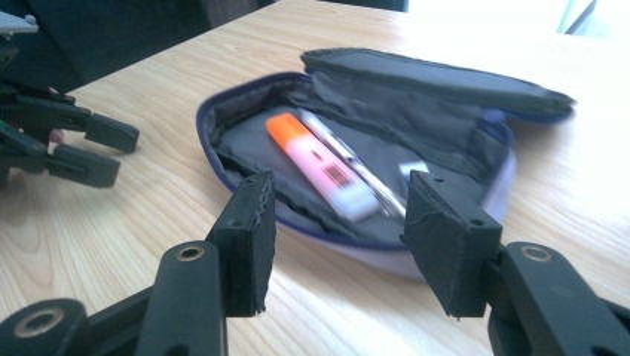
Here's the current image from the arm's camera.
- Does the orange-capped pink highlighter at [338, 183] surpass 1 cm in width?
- Yep
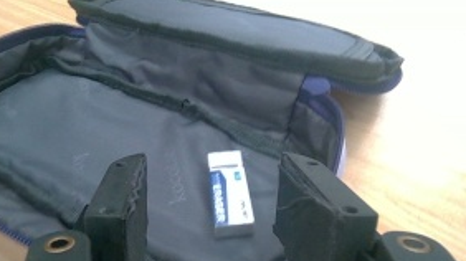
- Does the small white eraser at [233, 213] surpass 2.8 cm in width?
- Nope
